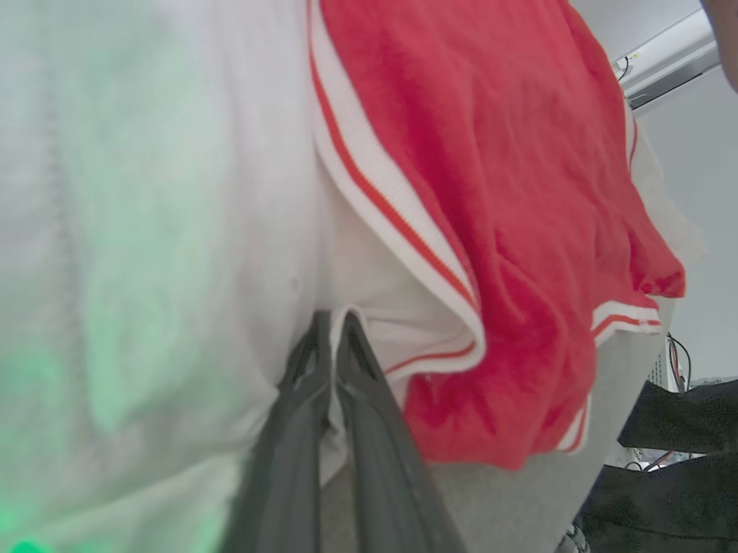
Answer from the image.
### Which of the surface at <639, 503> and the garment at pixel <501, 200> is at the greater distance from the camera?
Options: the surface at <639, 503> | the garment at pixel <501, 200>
the surface at <639, 503>

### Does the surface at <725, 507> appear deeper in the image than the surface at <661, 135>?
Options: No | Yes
No

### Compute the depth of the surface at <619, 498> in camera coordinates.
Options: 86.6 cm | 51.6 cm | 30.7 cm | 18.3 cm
51.6 cm

